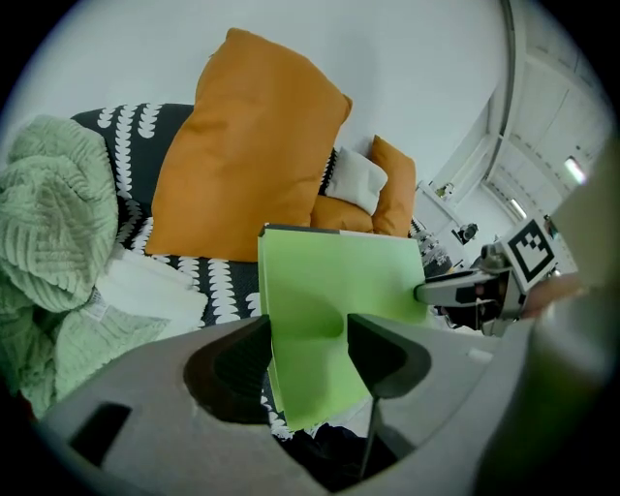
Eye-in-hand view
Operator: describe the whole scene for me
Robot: Orange pillows and a smaller whitish one rest on black and white patterned fabric against a plain pale wall, with a rumpled light green blanket on the left. A flat light green item is in front, by the dark-tipped gripper jaws. On the right there's another gripper-like device with a black and white square marker, and a bright room with ceiling lights beyond.
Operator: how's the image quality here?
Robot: It's a bit soft, with a strong fisheye look and dark corners, but the main items are easy to make out.
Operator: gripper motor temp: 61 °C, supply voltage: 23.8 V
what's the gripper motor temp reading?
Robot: 61 °C
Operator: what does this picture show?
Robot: A wrist-view of a gripper at a flat light green item, with orange pillows and a pale green blanket on black and white patterned fabric behind it.
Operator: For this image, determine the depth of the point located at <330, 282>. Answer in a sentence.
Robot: I'd say 10 cm.
